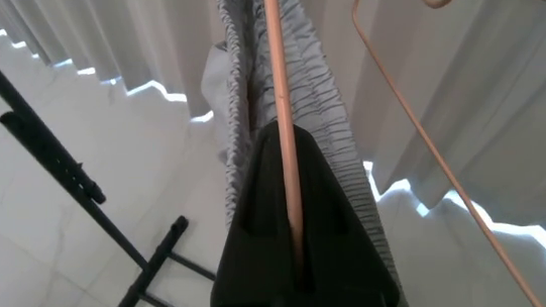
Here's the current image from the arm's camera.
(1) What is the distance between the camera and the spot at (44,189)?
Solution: Close to 1.182 m.
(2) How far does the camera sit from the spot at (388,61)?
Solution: It's about 0.848 m away.
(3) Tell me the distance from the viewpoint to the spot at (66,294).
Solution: 0.980 m or so.
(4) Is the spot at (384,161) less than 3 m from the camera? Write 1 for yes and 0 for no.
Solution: 1
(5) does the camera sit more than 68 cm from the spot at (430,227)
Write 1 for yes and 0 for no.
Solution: 1
